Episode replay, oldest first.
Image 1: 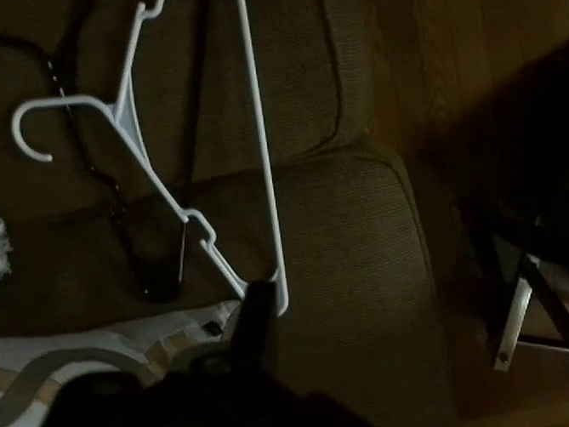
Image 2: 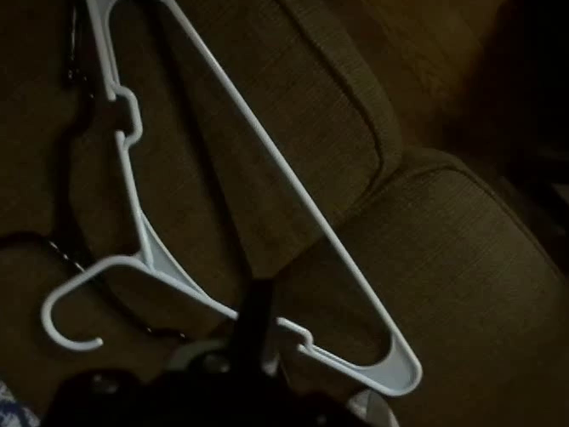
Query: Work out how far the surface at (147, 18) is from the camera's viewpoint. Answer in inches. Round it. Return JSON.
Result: {"estimate_in": 18}
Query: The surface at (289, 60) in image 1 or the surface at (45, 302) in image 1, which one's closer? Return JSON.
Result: {"estimate": "surface at (289, 60) in image 1"}
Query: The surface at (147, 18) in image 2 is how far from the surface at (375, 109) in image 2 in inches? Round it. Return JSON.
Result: {"estimate_in": 7}
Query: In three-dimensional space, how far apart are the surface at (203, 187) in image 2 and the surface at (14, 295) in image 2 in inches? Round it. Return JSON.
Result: {"estimate_in": 7}
